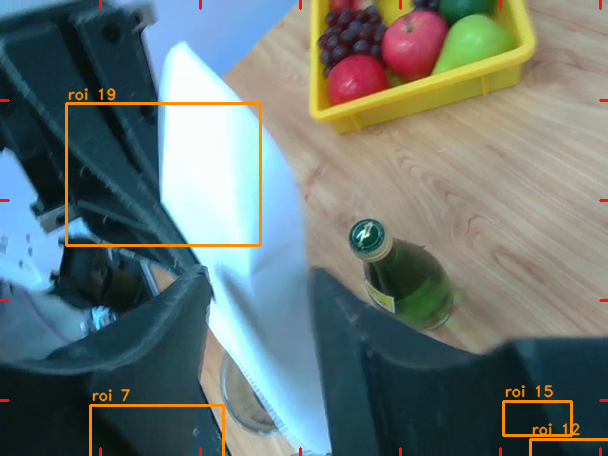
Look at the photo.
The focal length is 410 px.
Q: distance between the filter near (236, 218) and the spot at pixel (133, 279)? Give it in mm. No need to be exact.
538 mm
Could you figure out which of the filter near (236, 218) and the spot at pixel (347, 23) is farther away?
The spot at pixel (347, 23)
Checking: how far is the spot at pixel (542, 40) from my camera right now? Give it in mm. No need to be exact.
492 mm
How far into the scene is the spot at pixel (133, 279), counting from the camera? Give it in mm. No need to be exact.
597 mm
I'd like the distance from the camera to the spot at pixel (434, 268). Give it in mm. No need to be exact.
343 mm
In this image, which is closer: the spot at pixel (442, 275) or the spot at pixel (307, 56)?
The spot at pixel (442, 275)
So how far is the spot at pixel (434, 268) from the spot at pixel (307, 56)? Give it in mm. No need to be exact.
455 mm
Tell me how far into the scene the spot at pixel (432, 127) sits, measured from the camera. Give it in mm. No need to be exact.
510 mm
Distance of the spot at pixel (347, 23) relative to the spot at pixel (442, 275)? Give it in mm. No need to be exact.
385 mm
